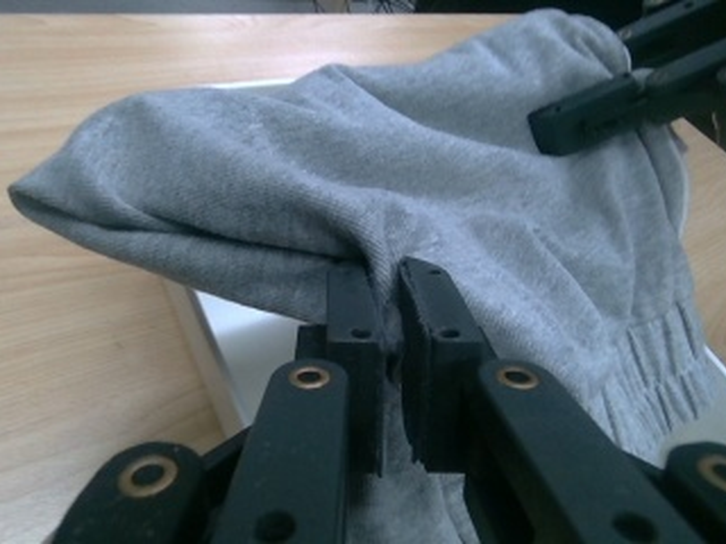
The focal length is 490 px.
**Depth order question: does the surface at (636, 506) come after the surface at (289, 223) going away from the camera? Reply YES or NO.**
NO.

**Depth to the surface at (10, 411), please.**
Approx. 21.0 centimetres.

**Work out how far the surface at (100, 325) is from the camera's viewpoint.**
Approx. 24.5 centimetres.

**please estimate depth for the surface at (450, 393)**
Approx. 8.1 centimetres.

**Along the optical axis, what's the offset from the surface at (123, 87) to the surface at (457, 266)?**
Approx. -22.0 centimetres.

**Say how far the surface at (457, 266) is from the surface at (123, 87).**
Approx. 32.9 centimetres.

